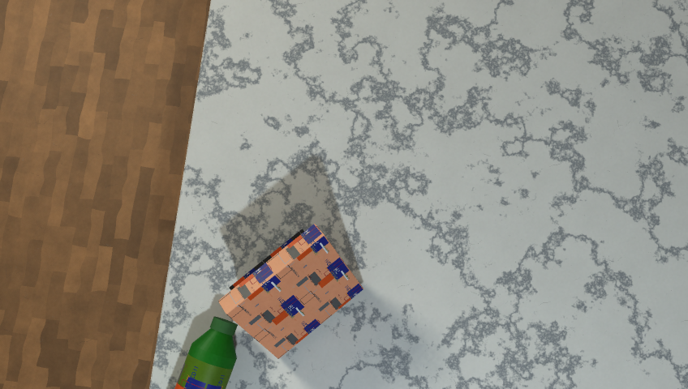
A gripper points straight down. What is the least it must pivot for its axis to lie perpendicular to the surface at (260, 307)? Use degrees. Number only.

57

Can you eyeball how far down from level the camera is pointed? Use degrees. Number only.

82

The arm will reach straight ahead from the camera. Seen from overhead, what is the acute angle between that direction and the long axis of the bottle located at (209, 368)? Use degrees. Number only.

19

